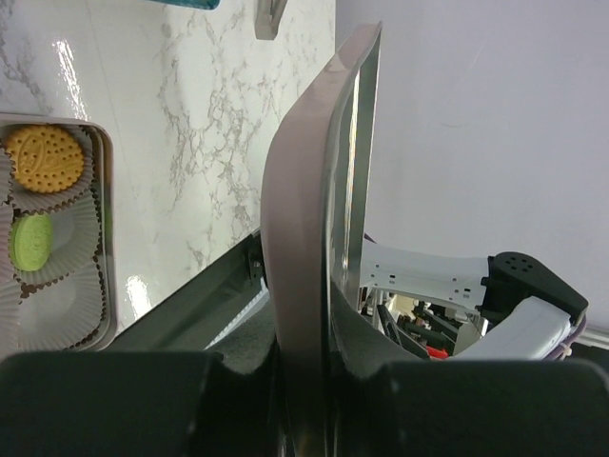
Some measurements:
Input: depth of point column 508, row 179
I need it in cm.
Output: 73.6
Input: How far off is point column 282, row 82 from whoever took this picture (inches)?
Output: 22.8
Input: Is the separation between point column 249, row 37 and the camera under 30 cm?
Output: No.
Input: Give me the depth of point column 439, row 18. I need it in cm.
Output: 66.8
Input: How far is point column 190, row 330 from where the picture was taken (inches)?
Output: 19.3
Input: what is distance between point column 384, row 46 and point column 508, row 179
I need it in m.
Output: 0.359
